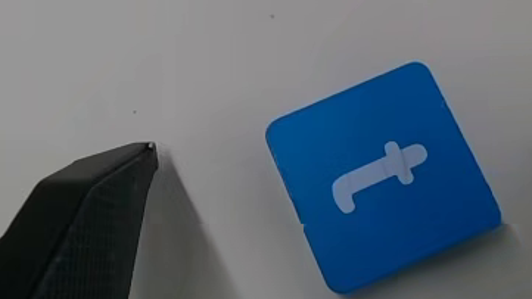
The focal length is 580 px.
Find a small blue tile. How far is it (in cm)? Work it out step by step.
Location: (386, 186)
Opposite edges: (344, 92), (418, 259)
Apparent size = √((418 − 344)² + (259 − 92)²) = 183 px
Physical size ≈ 3.0 cm
Depth = focal length × physical size / apparent size = 580 × 3.0 / 183 = 9.5 cm
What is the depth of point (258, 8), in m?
0.123
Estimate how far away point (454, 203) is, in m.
0.096
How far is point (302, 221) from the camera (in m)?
0.096
